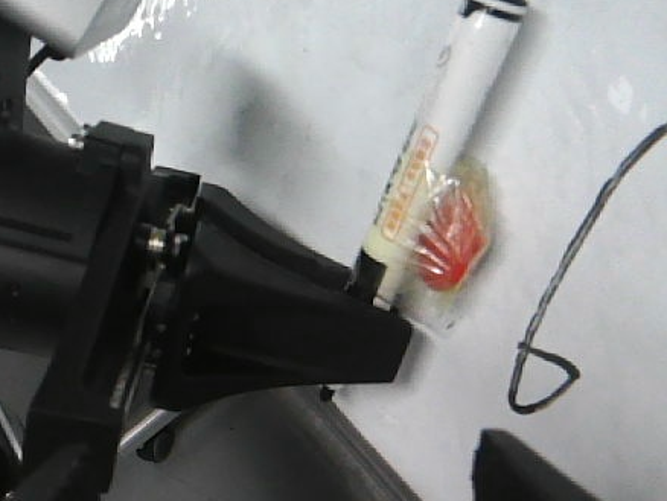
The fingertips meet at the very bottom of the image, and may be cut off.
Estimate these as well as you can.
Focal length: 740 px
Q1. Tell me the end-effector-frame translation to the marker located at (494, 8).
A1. Right: 5.5 cm / up: 7.1 cm / forward: 10.9 cm

